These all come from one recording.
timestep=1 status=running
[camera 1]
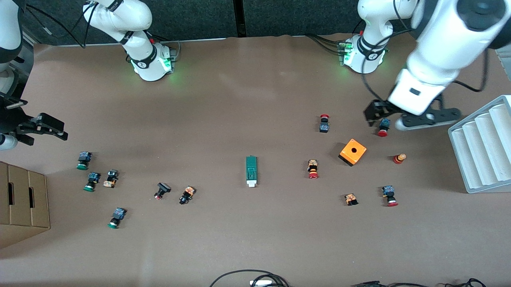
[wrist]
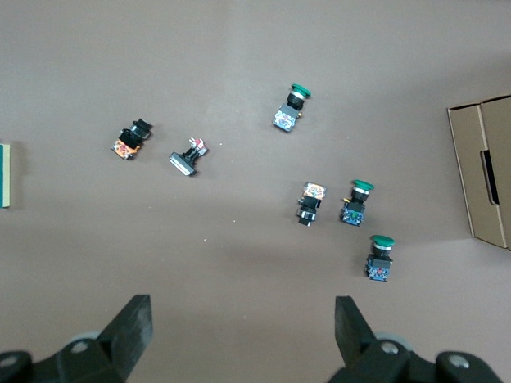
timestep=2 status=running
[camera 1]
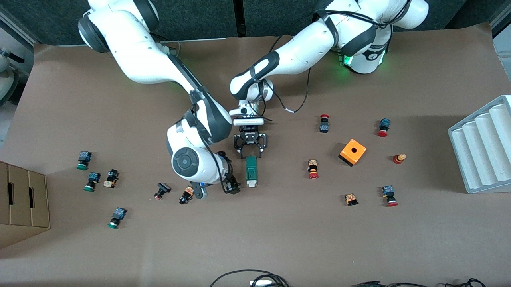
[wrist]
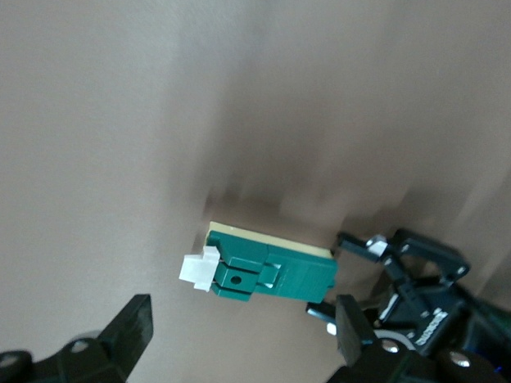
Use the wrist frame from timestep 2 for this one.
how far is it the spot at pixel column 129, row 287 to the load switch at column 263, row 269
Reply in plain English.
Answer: The spot at pixel column 129, row 287 and the load switch at column 263, row 269 sit about 14cm from each other.
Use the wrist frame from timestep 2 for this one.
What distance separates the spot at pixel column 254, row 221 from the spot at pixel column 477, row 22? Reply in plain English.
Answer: The distance separating the spot at pixel column 254, row 221 and the spot at pixel column 477, row 22 is roughly 24cm.
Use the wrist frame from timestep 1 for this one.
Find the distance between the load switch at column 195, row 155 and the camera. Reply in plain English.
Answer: From the lens, the load switch at column 195, row 155 is about 57cm away.
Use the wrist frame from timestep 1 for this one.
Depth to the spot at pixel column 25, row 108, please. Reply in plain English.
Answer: From the lens, the spot at pixel column 25, row 108 is about 59cm away.
